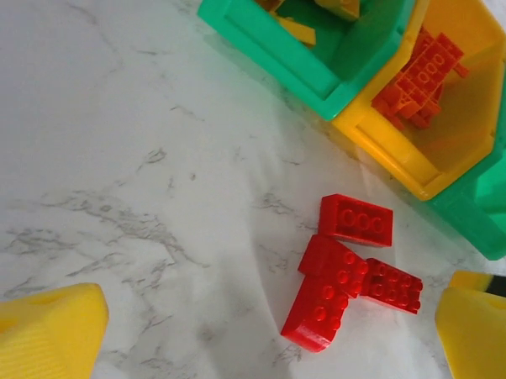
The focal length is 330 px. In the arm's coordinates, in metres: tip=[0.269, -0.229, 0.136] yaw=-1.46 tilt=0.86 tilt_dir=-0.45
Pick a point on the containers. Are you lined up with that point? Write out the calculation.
Containers: at (395, 147)
Spot straight below the gripper: (163, 278)
Error right in the image ≈ 0.166 m
Error up in the image ≈ 0.103 m
Image right, in the arm's axes = (cos(yaw), sin(yaw)) = (cos(-1.46), sin(-1.46)) = (0.111, -0.994)
Image up, in the arm's axes = (-sin(yaw), cos(yaw)) = (0.994, 0.111)
Move = error right · image right + error up · image up = 0.166 · (0.111, -0.994) + 0.103 · (0.994, 0.111) = (0.121, -0.154) m
New position = tip + move = (0.269, -0.229) + (0.121, -0.154) = (0.390, -0.383) m
Distance to move = √(0.121² + (-0.154)²) = 0.196 m
Lined up (within 0.02 m)? 0.196 ≥ 0.02, so no
